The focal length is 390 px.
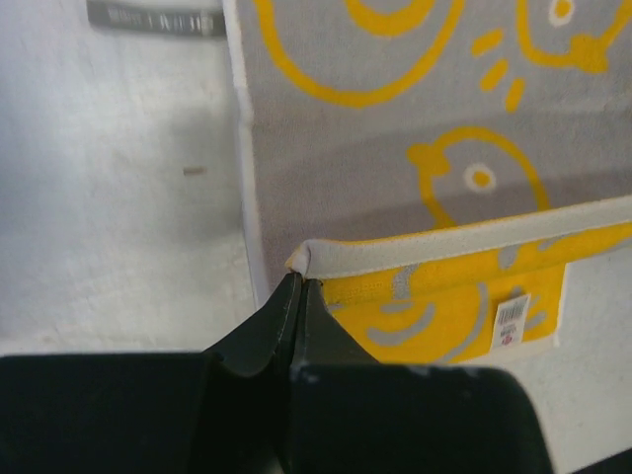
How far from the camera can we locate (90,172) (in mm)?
196

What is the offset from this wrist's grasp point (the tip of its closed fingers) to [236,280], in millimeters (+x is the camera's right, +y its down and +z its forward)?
(-41, 7, 84)

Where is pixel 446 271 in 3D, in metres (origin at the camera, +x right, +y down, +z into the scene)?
(0.056, 0.013, 0.164)

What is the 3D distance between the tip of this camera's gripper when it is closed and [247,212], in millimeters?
70

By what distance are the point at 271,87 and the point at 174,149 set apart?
0.060 metres

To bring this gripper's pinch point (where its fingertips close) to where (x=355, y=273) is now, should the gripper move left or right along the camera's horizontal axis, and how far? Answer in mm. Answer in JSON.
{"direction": "right", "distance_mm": 21}

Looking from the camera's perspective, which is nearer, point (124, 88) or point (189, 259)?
point (124, 88)

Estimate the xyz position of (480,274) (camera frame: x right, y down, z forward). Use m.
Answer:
(0.074, 0.014, 0.172)

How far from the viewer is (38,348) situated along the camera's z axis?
8.35 inches

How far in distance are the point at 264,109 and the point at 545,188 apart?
0.180 meters

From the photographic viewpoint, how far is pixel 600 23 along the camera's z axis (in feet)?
0.800

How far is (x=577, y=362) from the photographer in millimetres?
338

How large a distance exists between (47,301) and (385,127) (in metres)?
0.208

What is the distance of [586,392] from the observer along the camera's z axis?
1.154 feet

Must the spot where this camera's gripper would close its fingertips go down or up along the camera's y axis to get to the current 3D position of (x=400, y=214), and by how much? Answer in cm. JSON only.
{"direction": "up", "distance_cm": 3.2}

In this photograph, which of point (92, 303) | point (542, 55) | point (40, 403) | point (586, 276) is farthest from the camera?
point (586, 276)

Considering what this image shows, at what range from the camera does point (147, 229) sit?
0.693 ft

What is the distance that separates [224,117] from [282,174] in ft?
0.145

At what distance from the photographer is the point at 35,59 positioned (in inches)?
7.00

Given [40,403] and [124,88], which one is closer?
[40,403]

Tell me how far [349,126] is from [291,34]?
55 mm

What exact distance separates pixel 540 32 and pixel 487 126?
0.066 meters

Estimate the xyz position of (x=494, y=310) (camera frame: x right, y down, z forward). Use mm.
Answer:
(134, 51, 286)

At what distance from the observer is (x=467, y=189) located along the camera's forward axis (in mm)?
232

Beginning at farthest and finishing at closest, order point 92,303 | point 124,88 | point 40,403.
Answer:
point 92,303
point 124,88
point 40,403

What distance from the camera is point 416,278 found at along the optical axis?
0.162 meters

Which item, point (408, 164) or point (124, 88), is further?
point (408, 164)
